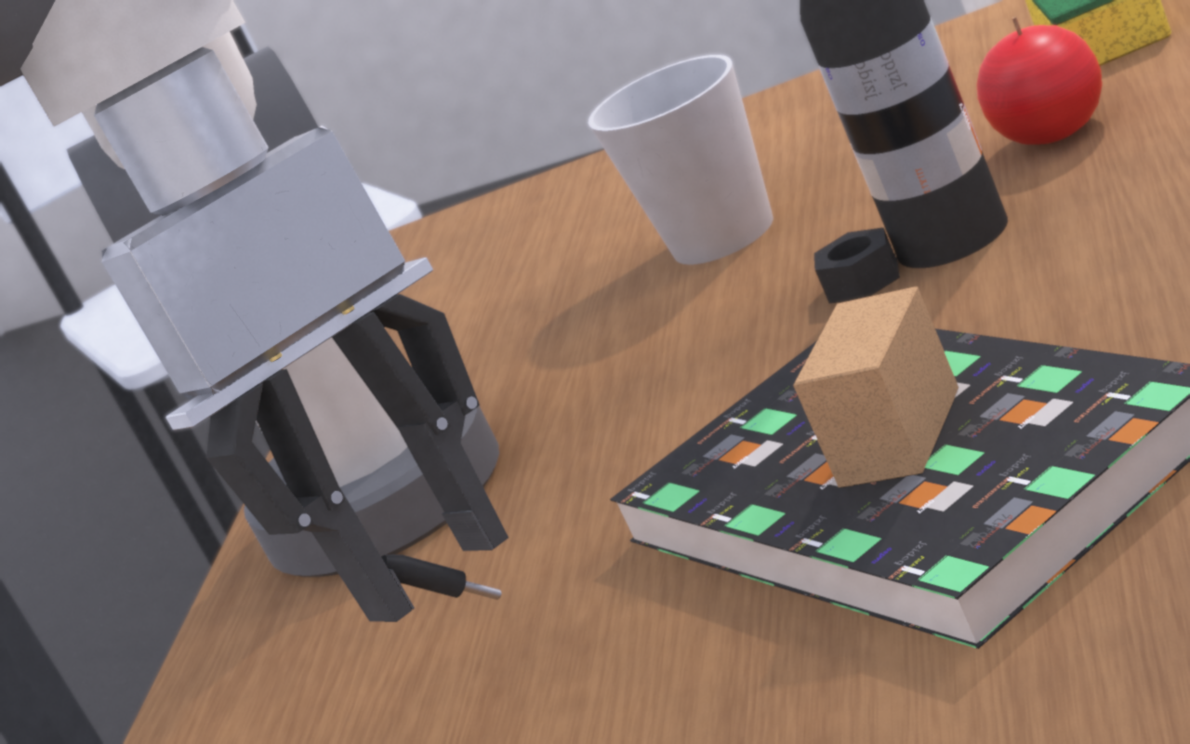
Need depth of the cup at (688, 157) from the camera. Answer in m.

1.230

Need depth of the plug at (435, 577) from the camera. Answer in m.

0.829

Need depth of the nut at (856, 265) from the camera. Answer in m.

1.125

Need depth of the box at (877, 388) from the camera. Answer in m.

0.885

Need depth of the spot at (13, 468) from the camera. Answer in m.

4.118

